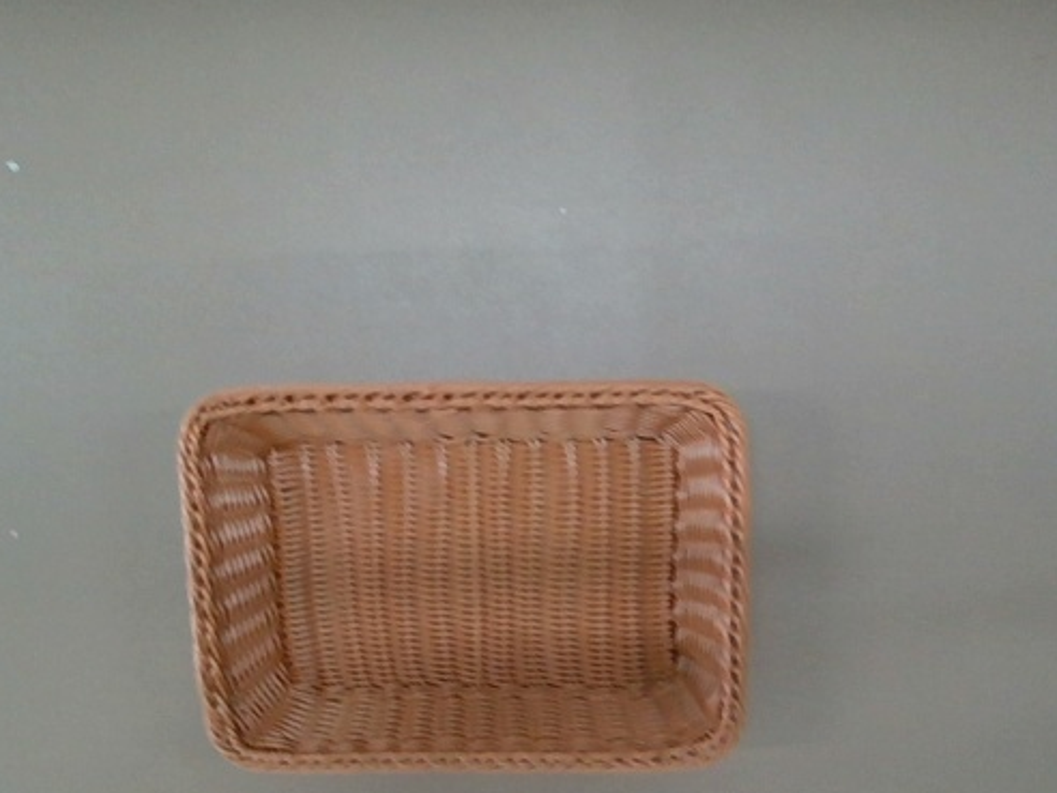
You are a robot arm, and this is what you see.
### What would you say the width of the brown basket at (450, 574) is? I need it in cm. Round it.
about 23 centimetres

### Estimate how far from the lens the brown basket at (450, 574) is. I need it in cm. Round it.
about 56 centimetres

